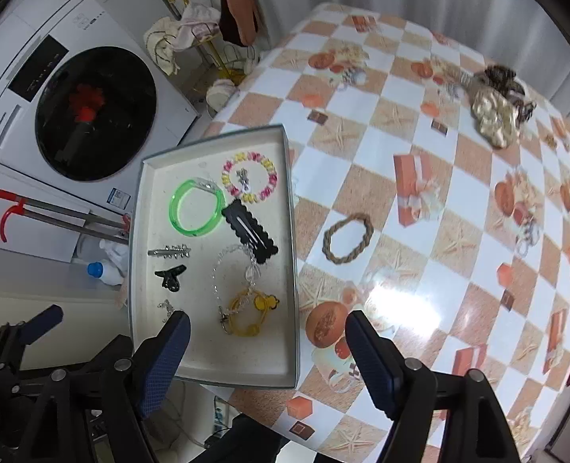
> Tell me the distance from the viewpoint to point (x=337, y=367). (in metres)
Around 0.230 metres.
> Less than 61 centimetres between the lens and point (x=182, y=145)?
Yes.
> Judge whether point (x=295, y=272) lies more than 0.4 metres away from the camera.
No.
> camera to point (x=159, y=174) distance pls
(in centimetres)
Close to 32.7 centimetres.
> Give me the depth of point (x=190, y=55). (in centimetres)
Depth: 99.3 centimetres.
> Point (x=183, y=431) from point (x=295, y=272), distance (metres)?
Somewhere around 1.035 metres.
